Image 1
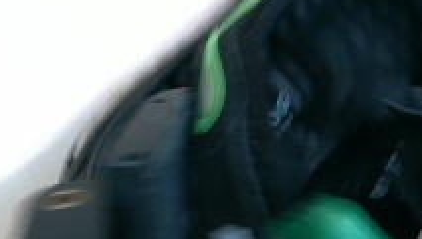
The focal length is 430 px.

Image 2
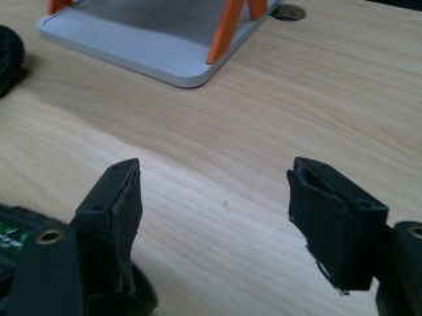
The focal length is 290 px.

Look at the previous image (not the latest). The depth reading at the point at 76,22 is 6 inches.
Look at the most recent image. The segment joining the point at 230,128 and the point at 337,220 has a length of 7 inches.
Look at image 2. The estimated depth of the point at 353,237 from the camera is 3 inches.
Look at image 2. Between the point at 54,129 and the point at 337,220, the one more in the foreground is the point at 337,220.
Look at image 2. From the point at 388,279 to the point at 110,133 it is 9 inches.
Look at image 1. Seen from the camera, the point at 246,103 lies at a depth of 4 inches.
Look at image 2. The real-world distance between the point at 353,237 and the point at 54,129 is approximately 10 inches.
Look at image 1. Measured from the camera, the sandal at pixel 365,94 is 5 inches away.
